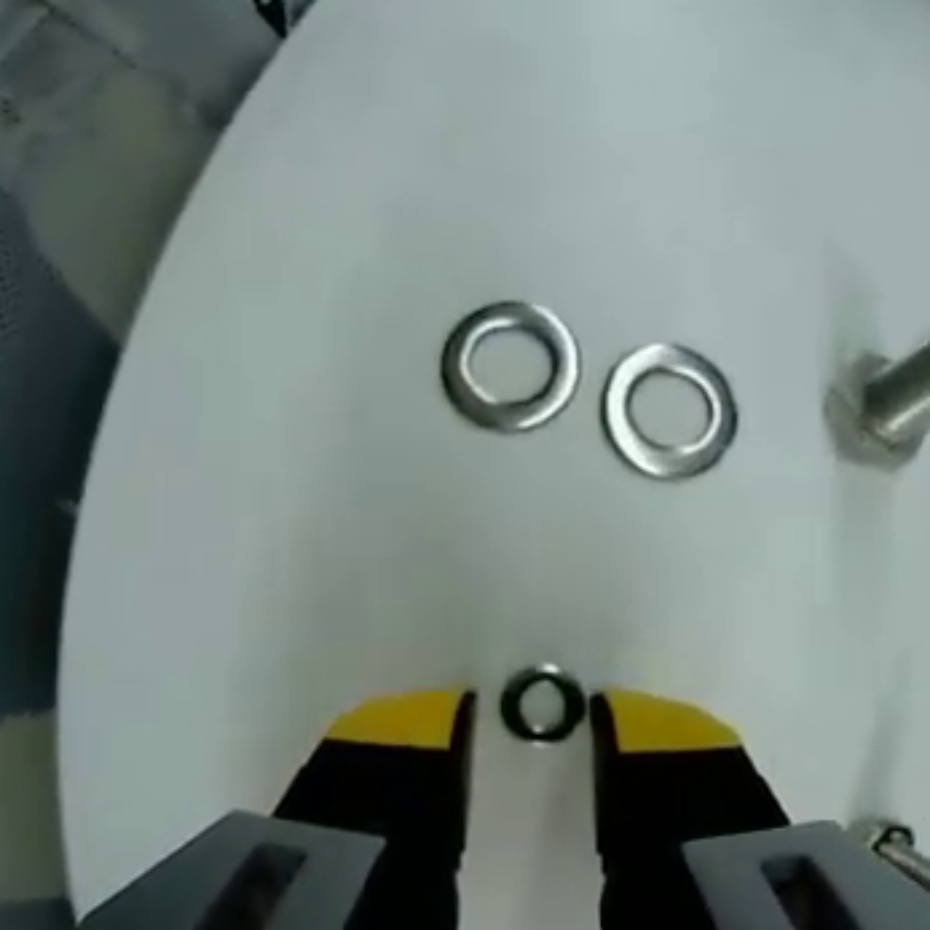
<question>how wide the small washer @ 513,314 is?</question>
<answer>approx. 0.03 m</answer>
